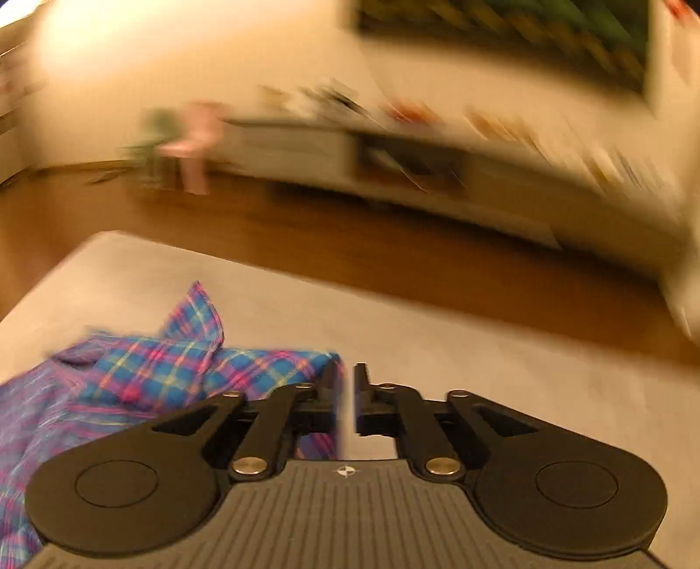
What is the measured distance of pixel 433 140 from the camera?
1417 millimetres

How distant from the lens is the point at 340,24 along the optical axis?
1523 millimetres

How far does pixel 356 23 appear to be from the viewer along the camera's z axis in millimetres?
1486

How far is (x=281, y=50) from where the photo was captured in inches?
69.58

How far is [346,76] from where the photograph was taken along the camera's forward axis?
172.1 cm

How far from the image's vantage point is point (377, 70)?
1.63 meters

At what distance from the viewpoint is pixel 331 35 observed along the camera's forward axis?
1590mm

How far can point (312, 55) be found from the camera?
5.649ft

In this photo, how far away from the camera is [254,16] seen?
1648mm
